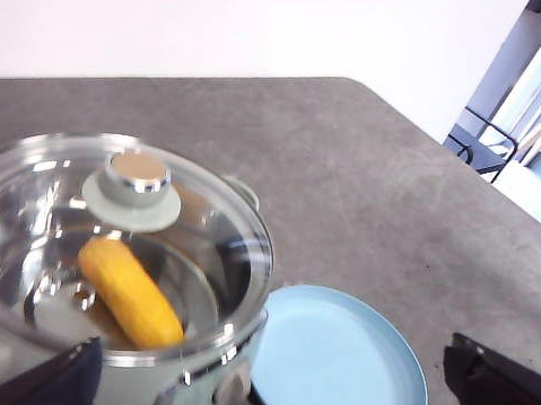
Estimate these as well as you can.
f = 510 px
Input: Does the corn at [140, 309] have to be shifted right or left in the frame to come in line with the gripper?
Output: Right
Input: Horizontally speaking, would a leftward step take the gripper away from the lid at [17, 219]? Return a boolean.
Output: False
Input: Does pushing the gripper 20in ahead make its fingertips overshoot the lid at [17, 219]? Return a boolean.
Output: True
